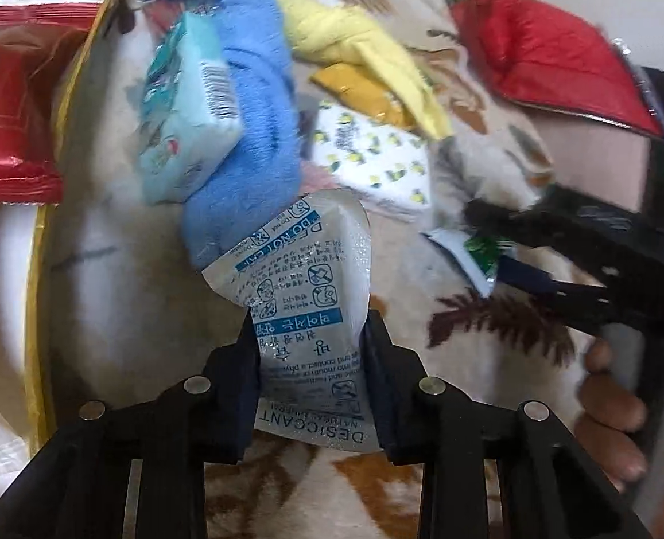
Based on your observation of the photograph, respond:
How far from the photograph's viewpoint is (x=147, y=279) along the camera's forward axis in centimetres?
12.3

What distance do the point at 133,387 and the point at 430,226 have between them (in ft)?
0.63

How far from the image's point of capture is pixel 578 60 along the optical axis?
31.0 centimetres

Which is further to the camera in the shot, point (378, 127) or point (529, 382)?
point (529, 382)

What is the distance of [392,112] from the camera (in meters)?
0.21

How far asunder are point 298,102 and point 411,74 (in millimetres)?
77

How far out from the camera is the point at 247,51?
0.14m

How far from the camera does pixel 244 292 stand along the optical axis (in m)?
0.11

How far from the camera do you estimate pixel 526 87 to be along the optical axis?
347 mm

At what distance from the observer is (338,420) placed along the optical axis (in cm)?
10.2

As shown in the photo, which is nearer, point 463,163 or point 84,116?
point 84,116

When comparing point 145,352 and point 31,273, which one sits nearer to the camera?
point 31,273

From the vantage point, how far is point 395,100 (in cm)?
20.6

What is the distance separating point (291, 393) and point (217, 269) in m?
0.05

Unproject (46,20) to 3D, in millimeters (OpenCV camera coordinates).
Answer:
(-156, -133, 107)

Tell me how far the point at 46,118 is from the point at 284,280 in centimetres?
9.3

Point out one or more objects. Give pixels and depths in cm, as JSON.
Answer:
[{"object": "blue towel", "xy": [253, 50], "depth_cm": 13.5}]

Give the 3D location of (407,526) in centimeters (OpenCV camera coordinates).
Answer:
(4.1, 13.7, 14.8)
